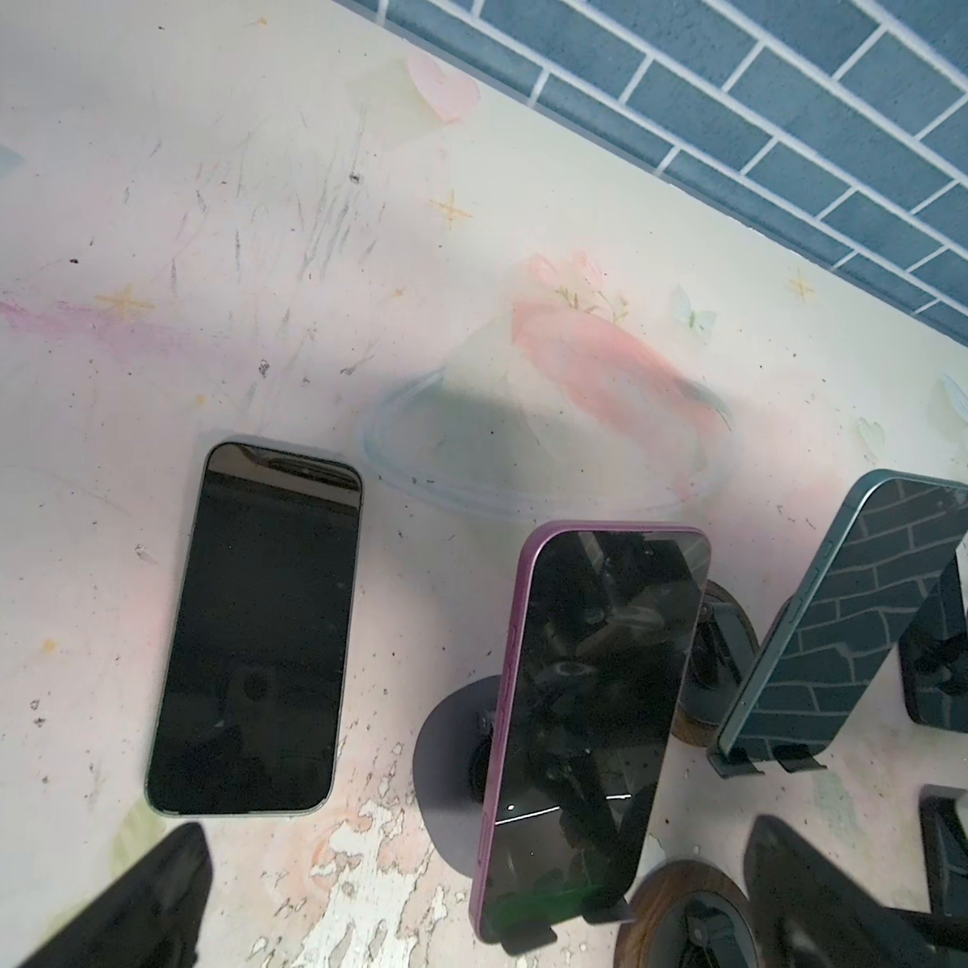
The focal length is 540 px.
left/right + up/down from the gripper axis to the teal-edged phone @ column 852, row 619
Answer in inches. 6.9 right, 2.2 down
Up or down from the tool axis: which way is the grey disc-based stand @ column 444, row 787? down
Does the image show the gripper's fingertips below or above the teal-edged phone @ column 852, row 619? below
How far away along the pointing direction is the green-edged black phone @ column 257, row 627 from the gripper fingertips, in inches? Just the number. 5.3
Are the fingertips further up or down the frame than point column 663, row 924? up
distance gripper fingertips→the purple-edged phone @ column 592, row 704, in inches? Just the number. 3.8
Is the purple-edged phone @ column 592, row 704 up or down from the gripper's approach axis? down
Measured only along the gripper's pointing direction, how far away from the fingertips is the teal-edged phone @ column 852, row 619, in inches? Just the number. 5.5
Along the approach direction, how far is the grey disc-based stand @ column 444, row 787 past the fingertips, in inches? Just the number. 4.6
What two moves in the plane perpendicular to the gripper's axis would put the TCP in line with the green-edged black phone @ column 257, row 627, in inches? 3.6 left, 2.2 down
